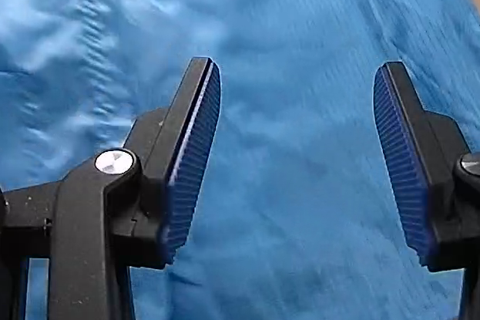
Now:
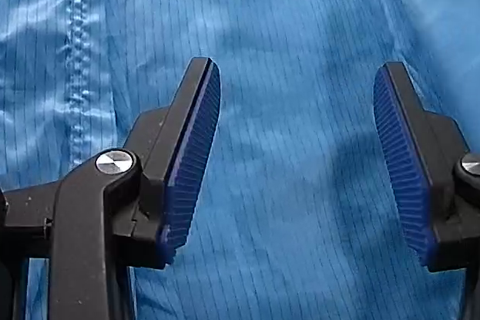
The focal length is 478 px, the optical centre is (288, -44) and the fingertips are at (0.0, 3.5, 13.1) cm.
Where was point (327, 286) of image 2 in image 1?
[341, 256]
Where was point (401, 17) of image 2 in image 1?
[387, 8]
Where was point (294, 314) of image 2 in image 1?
[312, 282]
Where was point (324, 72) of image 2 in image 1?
[318, 64]
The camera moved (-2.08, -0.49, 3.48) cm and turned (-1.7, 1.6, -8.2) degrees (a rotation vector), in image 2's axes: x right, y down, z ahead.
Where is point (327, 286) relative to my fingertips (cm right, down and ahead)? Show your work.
Same point in image 1: (341, 256)
Lens distortion: too large to triangulate
Depth by eye ≈ 20.0 cm
Right of the camera ≈ 2.0 cm
Down from the camera ≈ 16.8 cm
From the fingertips = (right, down, depth) - fingertips = (2.0, 16.8, 20.0) - (0.0, 3.5, 13.1) = (2.0, 13.3, 6.9) cm
Between the fingers? no
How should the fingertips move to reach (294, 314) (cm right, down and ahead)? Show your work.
Same point in image 1: (312, 282)
Lens distortion: too large to triangulate
Depth by eye ≈ 18.3 cm
Right of the camera ≈ 0.3 cm
Down from the camera ≈ 17.3 cm
From the fingertips = (right, down, depth) - fingertips = (0.3, 17.3, 18.3) - (0.0, 3.5, 13.1) = (0.3, 13.8, 5.2) cm
Between the fingers? no
